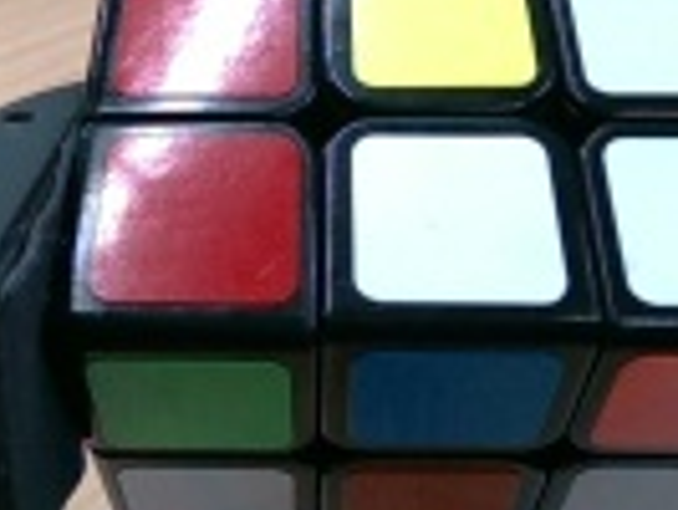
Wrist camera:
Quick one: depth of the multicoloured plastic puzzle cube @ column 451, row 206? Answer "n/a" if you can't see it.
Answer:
8.3cm.
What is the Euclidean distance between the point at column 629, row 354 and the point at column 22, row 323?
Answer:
4.2cm.
